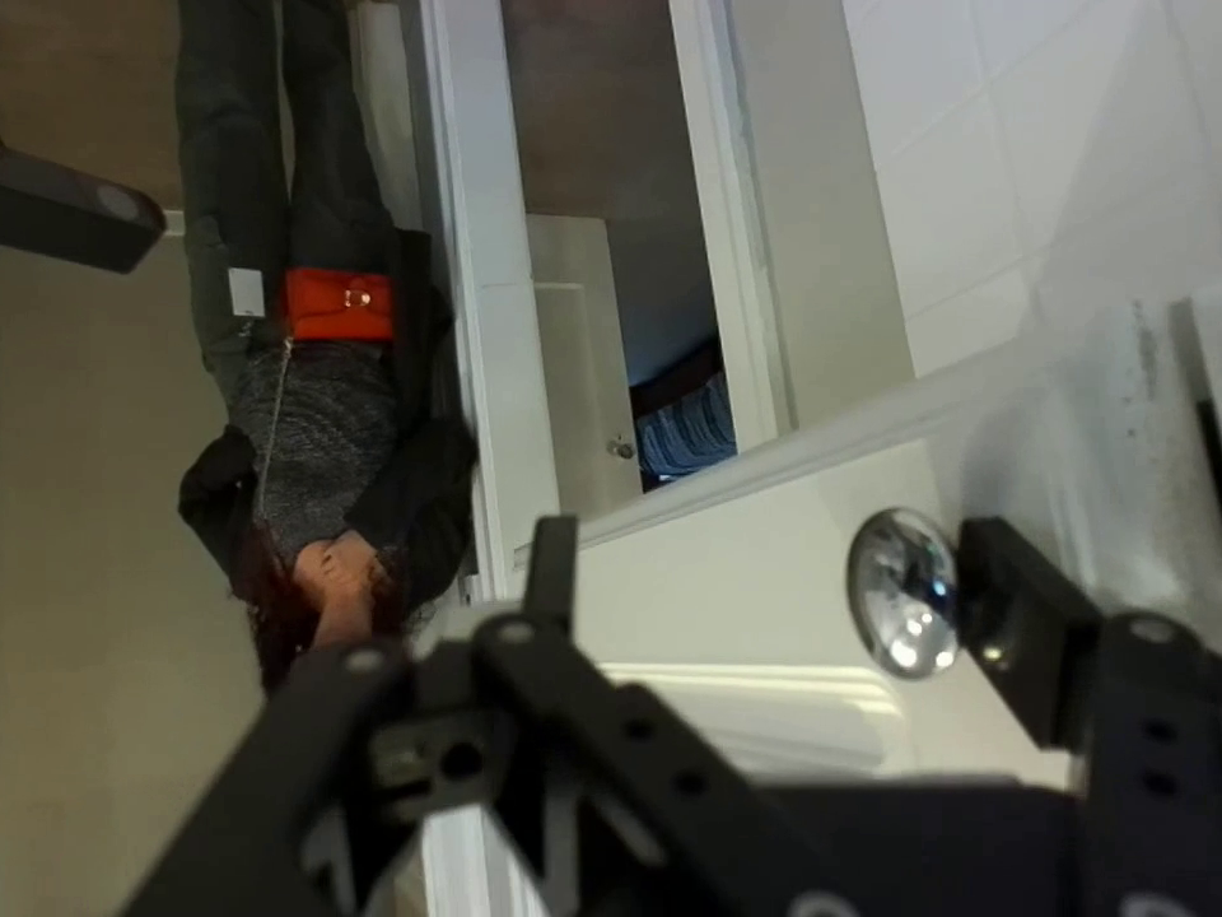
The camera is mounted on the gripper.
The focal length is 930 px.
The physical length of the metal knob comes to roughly 3.2 centimeters.
